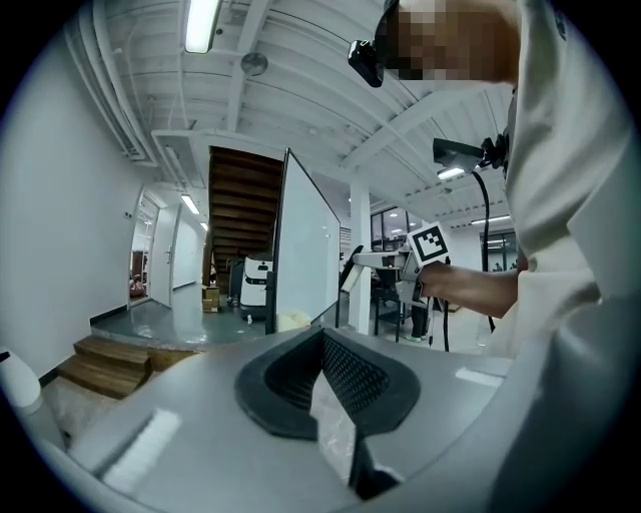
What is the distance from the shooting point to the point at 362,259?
1.029 ft

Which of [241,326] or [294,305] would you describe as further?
[241,326]

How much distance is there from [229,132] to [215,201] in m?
1.281

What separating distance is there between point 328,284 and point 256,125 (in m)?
2.100

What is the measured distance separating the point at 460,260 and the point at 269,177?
5982 mm

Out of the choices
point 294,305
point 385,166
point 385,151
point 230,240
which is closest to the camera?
point 294,305

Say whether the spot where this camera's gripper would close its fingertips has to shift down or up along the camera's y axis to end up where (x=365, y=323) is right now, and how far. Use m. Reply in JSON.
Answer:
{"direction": "down", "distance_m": 1.000}

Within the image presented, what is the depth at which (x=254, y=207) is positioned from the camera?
8.599 ft

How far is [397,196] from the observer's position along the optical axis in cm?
286.9

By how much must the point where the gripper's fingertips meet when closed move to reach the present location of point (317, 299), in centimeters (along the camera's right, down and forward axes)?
(-1.8, 24.7, 88.0)

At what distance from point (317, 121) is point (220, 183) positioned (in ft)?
5.779

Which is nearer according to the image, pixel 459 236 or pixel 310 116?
pixel 310 116

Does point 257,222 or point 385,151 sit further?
point 257,222

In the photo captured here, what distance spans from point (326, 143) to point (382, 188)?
1.371 m

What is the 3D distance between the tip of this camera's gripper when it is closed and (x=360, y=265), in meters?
0.222

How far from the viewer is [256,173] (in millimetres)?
2179

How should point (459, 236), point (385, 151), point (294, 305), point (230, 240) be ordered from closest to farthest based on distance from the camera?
point (294, 305)
point (385, 151)
point (230, 240)
point (459, 236)

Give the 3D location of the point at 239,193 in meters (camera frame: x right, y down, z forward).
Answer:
(-1.399, -1.066, 2.383)

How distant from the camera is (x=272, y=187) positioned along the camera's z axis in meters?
2.485

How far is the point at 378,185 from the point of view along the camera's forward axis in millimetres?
2570

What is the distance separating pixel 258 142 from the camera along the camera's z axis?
154.7 centimetres

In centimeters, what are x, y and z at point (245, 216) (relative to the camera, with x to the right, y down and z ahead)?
(-142.6, -72.7, 272.4)

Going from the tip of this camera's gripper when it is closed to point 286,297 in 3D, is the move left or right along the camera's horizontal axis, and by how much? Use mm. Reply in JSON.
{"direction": "left", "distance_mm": 145}

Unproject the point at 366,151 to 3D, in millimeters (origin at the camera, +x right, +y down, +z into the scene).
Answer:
(645, -1422, 1811)

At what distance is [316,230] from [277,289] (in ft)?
1.750

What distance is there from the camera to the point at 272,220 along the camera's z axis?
303.8 cm

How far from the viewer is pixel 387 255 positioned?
289 mm
